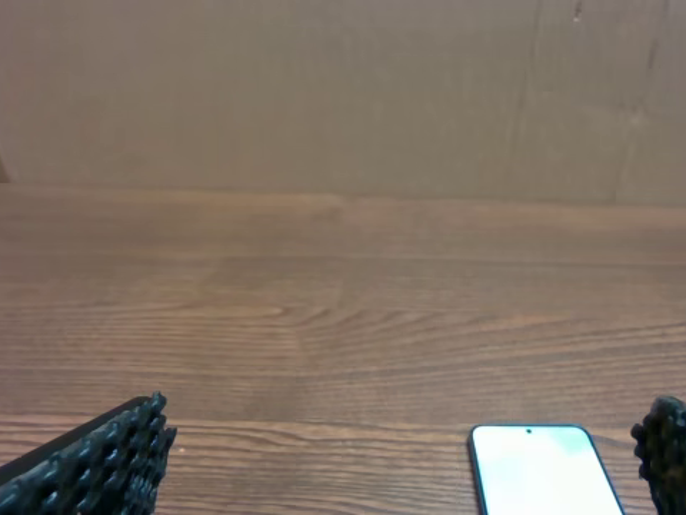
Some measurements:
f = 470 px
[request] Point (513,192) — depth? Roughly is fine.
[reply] 61 cm
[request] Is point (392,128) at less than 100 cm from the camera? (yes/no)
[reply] yes
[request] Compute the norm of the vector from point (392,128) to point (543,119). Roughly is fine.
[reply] 19 cm
